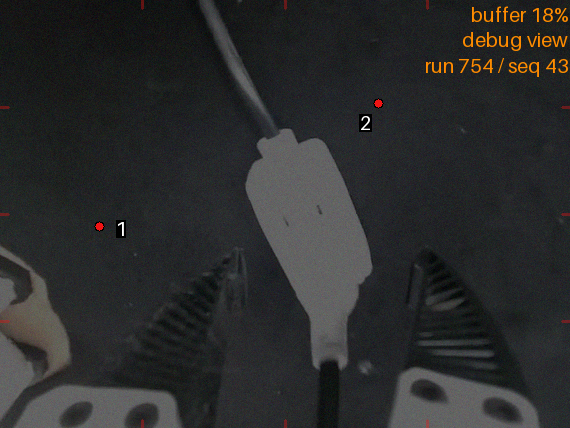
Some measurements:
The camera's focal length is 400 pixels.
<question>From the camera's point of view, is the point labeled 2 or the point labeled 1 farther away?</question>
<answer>The point labeled 1.</answer>
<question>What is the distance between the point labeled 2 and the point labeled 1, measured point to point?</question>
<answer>11.7cm.</answer>
